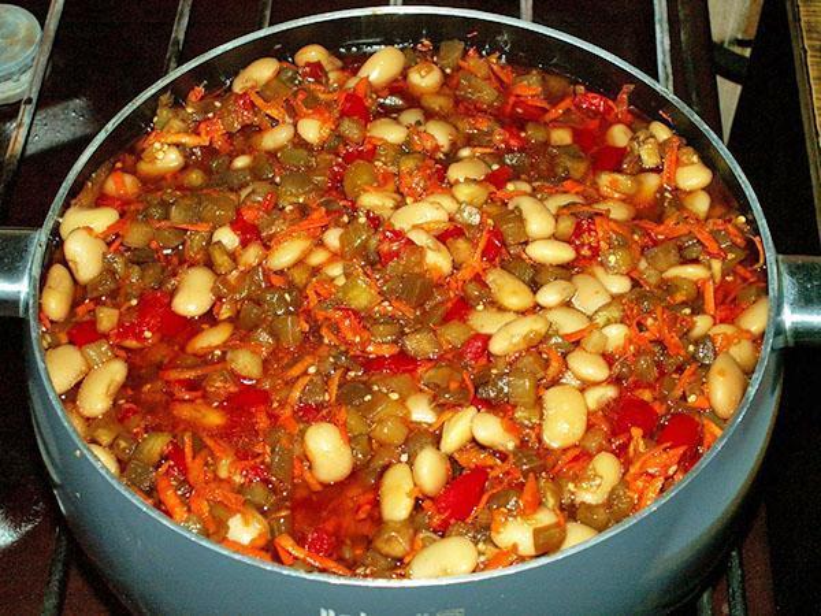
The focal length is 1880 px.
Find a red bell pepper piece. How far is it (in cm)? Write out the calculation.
Location: (460, 497)
Opposite edges: (437, 529), (483, 468)
Size in pixels = √((483 - 437)² + (529 - 468)²) = 76 px
Real size ≈ 2.7 cm
Distance from the camera = focal length × real size / size in pixels = 1880 × 2.7 / 76 = 66.8 cm
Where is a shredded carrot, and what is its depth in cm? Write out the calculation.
Location: (308, 556)
Opposite edges: (274, 540), (350, 574)
Size in pixels = √((350 - 274)² + (574 - 540)²) = 83 px
Real size ≈ 2.9 cm
Distance from the camera = focal length × real size / size in pixels = 1880 × 2.9 / 83 = 65.7 cm
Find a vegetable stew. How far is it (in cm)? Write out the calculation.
Location: (401, 310)
Opposite edges: (40, 315), (768, 310)
Size in pixels = √((768 - 40)² + (315 - 310)²) = 728 px
Real size ≈ 27.9 cm
Distance from the camera = focal length × real size / size in pixels = 1880 × 27.9 / 728 = 72.0 cm
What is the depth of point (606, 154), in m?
0.785
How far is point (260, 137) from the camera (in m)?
0.787
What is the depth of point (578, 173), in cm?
77.7
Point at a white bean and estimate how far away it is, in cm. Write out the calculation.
Location: (445, 559)
Opposite edges: (408, 568), (478, 550)
Size in pixels = √((478 - 408)² + (568 - 550)²) = 72 px
Real size ≈ 2.5 cm
Distance from the camera = focal length × real size / size in pixels = 1880 × 2.5 / 72 = 65.3 cm
